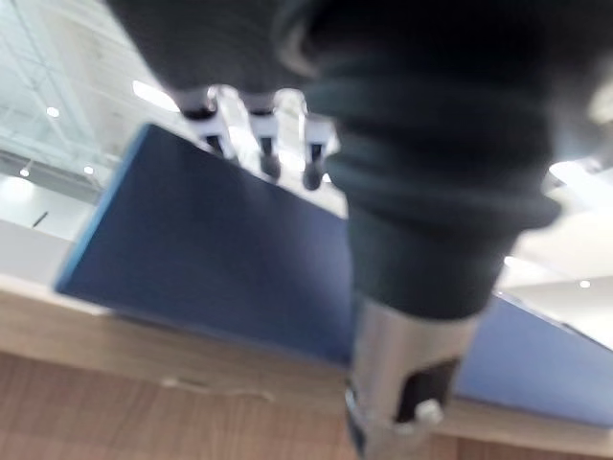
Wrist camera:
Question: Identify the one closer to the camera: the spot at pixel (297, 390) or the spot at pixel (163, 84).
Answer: The spot at pixel (163, 84)

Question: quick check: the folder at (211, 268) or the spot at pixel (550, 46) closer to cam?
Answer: The spot at pixel (550, 46)

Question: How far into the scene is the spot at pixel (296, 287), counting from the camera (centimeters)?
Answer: 10.2 centimeters

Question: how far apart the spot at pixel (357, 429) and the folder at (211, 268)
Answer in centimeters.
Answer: 6.5 centimeters

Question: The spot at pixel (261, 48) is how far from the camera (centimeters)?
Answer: 5.8 centimeters

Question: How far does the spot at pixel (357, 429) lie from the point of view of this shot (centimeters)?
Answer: 8.5 centimeters

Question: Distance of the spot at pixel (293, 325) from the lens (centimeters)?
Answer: 9.5 centimeters

